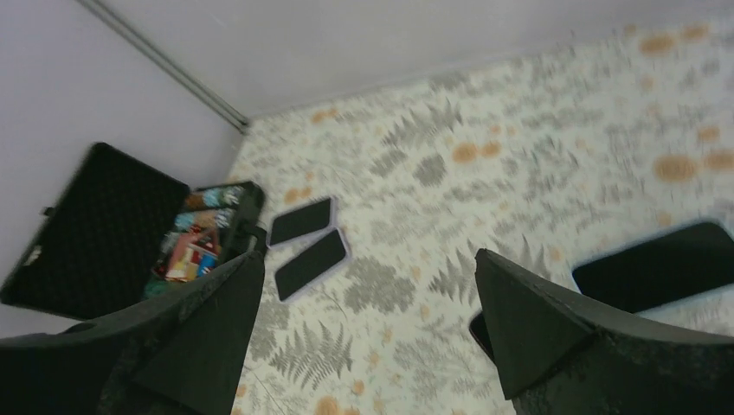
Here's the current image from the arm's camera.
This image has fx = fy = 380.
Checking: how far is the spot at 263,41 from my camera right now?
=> 75.5 centimeters.
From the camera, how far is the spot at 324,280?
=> 61.3 centimeters.
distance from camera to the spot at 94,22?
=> 76.9 centimeters.
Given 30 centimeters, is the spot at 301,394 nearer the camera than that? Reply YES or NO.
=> NO.
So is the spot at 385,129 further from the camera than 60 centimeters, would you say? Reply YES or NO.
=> YES.
